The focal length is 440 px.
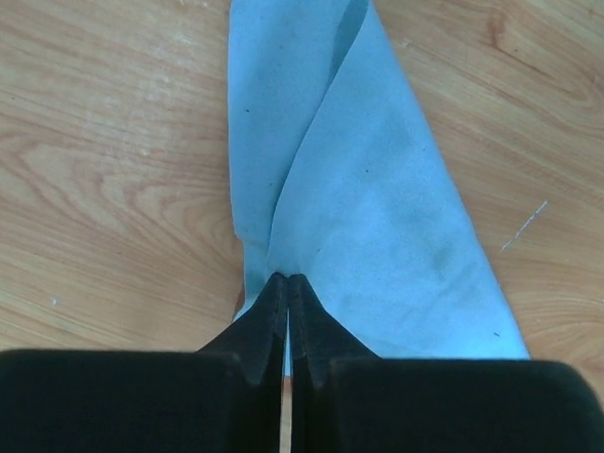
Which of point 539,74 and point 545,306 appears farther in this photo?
point 545,306

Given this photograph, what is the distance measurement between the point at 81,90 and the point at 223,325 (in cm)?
9.0

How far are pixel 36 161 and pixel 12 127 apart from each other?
11 millimetres

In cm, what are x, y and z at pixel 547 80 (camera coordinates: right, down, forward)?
(7.3, -4.3, 13.2)

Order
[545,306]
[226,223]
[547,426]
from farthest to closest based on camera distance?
[545,306] → [226,223] → [547,426]

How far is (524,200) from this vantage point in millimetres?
149

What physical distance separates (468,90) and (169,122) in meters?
0.09

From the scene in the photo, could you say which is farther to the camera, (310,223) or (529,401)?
(310,223)

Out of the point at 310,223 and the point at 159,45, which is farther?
the point at 310,223

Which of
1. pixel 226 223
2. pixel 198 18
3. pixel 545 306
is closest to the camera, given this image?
pixel 198 18

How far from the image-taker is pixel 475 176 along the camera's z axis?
144 mm

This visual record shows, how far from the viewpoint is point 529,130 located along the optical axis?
0.455ft

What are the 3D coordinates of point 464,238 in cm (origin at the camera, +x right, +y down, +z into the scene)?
(5.5, 0.4, 15.1)

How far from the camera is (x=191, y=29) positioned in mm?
117

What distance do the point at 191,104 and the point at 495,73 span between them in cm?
8.9

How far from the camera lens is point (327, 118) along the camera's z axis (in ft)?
0.42

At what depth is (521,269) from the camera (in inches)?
6.38

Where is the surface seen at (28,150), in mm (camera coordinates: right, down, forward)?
(-80, -22, 126)

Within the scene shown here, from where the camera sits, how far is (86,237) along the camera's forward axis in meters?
0.14

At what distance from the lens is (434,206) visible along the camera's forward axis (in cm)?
14.4

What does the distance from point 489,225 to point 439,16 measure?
0.231ft

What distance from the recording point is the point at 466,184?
0.14m

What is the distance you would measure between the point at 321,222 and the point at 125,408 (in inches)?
4.54
